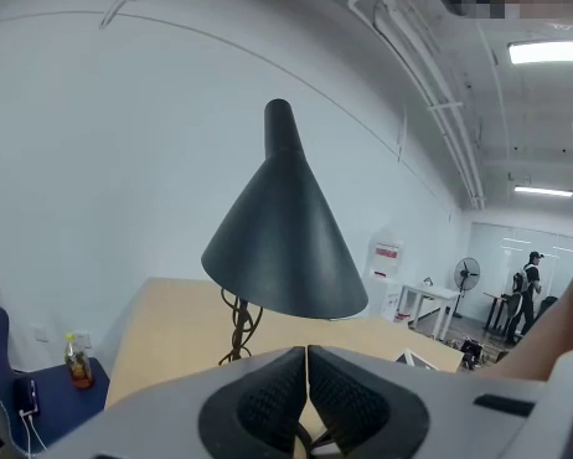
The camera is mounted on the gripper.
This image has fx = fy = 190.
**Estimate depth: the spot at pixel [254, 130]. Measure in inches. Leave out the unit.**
40.5

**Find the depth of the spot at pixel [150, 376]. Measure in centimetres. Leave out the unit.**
25.4

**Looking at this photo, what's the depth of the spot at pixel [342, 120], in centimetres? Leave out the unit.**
134.8

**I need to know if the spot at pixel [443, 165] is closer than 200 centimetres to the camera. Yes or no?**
No.

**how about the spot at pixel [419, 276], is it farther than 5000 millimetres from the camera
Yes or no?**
No.

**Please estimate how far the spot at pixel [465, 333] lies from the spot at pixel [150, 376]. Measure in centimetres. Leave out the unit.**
425.6

